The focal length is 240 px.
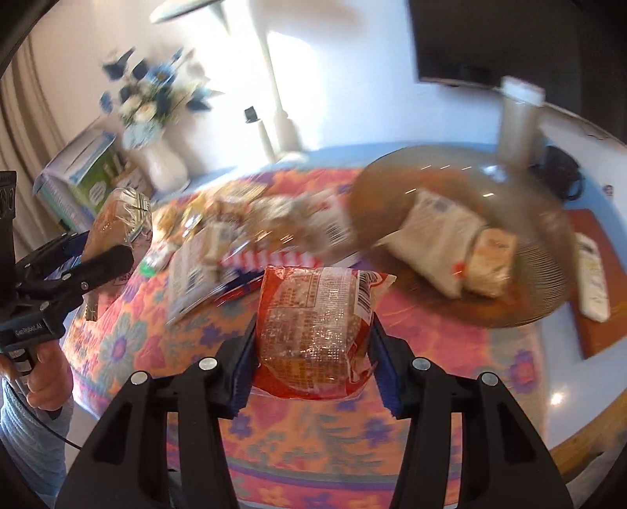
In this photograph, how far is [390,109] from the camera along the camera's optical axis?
409mm

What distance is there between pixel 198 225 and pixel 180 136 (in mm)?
322

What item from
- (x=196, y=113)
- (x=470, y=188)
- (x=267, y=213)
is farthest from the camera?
(x=196, y=113)

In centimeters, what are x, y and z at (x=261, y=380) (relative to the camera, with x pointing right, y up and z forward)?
(-2.3, -5.4, 9.6)

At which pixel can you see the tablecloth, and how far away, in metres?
[314, 439], 0.160 metres

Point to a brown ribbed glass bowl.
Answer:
[545, 274]

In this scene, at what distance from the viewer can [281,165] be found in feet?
1.34

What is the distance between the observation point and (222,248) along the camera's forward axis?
269 millimetres

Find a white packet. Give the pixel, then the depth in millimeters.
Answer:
[439, 231], 235 millimeters

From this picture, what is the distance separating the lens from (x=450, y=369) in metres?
0.17

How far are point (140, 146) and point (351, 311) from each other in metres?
0.56

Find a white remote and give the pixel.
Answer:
(594, 282)

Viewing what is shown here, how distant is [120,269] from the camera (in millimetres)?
113

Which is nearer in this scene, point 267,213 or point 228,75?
point 267,213

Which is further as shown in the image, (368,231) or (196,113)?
(196,113)

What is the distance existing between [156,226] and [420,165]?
0.43 meters

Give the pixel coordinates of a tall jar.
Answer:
(517, 125)

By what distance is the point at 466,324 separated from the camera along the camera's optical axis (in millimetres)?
193

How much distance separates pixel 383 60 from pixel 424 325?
456 millimetres

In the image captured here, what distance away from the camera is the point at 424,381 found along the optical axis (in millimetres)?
64

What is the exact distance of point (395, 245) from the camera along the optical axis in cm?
23.0

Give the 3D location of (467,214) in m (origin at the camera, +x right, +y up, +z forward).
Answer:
(0.188, 0.054, 0.249)
